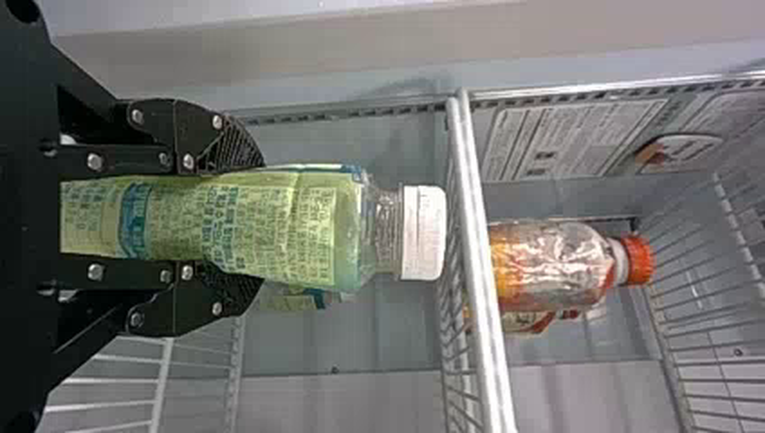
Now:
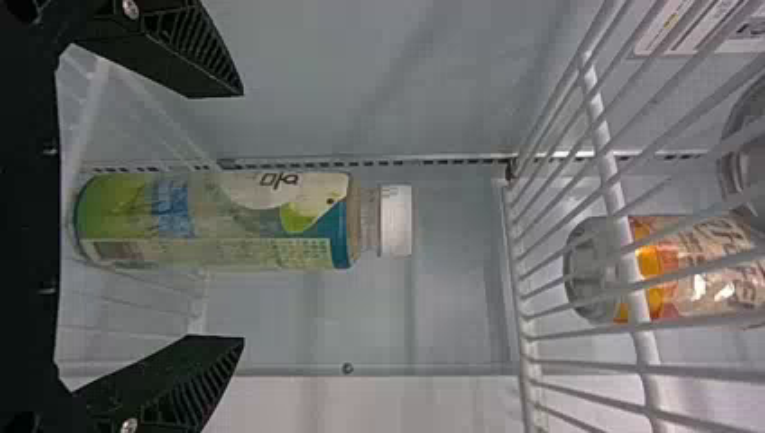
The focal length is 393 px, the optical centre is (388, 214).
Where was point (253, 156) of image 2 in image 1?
hidden
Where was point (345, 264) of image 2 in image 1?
[321, 309]
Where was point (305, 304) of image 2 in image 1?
[306, 331]
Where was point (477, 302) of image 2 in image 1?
[418, 325]
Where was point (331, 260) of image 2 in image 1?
[314, 308]
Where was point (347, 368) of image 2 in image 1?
[334, 370]
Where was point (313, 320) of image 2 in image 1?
[311, 342]
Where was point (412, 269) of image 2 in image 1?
[375, 306]
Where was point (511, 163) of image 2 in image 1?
hidden
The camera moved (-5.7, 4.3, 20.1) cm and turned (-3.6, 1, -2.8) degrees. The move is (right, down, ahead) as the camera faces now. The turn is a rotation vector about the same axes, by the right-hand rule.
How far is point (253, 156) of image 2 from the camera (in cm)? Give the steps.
Same point in image 1: hidden, so can't triangulate
Depth ≈ 36.2 cm
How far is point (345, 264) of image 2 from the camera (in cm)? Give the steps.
Same point in image 1: (321, 309)
Lens distortion: small
With the camera's turn undone = (321, 309) rotated by (3.6, -1, 2.8) degrees = (311, 280)
Disparity in x = 311 - 345 = -34 px
Pixels from centre = 311 - 388 = -77 px
Depth = (focal length · move right - pixels from centre · move ahead) / disparity = (393 · (-5.7) - (-77) · 20.1) / (-34) = (-2240.1 - (-1547.7)) / (-34) = -692.4 / (-34) = 20.4 cm
